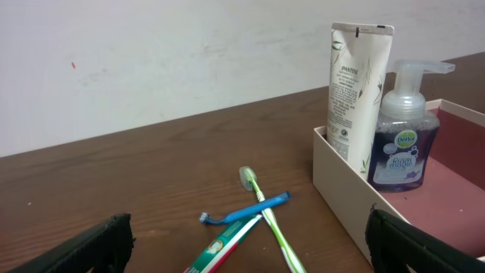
Question: Tell me whether the tube at <361, 41> sits left of the fingers. Return JSON.
Answer: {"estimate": false}

Question: The bottle at <408, 124> vs the toothbrush at <255, 208>, closer to tool tip? Return JSON.
Answer: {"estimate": "toothbrush"}

Question: In the gripper's own frame, what's the up/down move from the current aim to the tube at <361, 41> (millimetres)? Return JSON. Count up as positive.
Answer: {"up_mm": 52}

